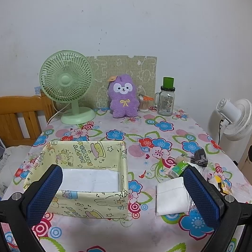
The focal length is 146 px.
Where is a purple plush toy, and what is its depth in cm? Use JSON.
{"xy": [123, 97], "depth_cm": 67.3}
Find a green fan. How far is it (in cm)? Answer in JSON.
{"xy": [69, 86], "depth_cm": 52.0}
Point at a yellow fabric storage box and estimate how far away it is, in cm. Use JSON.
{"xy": [88, 152], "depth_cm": 35.3}
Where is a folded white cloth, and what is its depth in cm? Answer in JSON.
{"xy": [172, 195], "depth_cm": 27.7}
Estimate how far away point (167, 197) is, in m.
0.280
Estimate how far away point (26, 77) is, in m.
0.675
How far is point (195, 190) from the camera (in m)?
0.085
